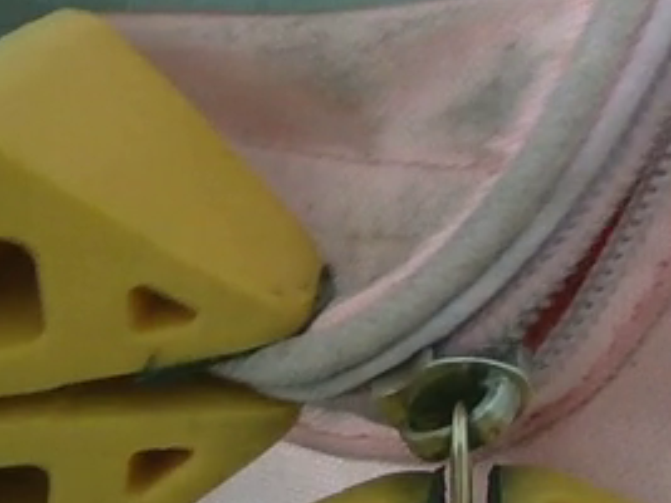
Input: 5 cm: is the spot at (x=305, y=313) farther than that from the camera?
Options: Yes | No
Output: Yes
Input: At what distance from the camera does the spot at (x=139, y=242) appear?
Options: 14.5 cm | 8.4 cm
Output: 8.4 cm
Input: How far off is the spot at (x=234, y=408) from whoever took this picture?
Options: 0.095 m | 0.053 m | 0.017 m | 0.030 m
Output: 0.095 m
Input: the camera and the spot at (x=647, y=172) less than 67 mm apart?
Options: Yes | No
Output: No
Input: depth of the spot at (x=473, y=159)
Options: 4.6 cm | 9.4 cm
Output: 9.4 cm
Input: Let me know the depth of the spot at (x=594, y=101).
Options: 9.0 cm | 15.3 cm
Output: 9.0 cm
